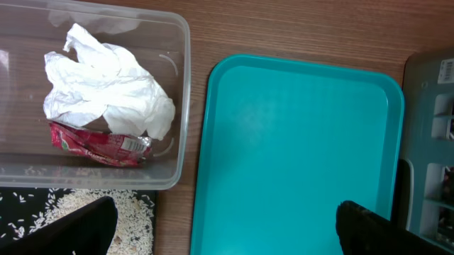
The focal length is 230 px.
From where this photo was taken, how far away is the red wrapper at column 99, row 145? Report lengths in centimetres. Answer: 30.3 centimetres
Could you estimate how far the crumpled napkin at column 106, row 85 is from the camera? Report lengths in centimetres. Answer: 29.8 centimetres
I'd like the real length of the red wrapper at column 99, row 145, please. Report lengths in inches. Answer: 4.9 inches
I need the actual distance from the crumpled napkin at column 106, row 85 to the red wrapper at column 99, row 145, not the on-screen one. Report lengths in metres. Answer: 0.080 metres
